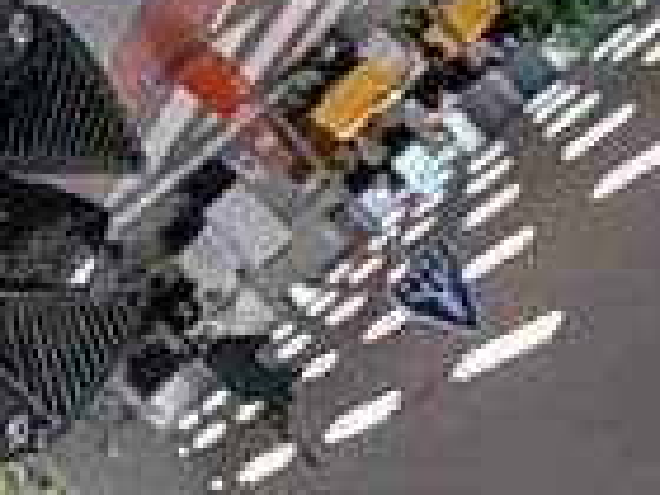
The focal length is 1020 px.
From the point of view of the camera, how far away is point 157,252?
337.24 inches

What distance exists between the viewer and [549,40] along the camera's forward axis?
36.830ft

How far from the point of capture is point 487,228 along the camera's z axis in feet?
30.47

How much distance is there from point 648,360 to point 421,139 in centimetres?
664.9

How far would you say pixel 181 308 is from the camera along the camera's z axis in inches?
342.61

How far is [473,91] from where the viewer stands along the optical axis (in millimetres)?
11634

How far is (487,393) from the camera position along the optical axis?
20.538 feet

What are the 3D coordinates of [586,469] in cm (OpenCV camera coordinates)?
(113.5, 97.5, 439.1)

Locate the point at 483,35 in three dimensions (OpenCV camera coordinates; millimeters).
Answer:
(1757, -2404, 11384)

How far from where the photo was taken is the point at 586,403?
4.98m

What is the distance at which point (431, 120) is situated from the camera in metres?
11.31

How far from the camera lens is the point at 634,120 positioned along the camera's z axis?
28.352 feet

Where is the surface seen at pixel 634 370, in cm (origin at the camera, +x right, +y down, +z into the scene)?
(148.9, 60.0, 484.4)

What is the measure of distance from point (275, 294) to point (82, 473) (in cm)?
284.0
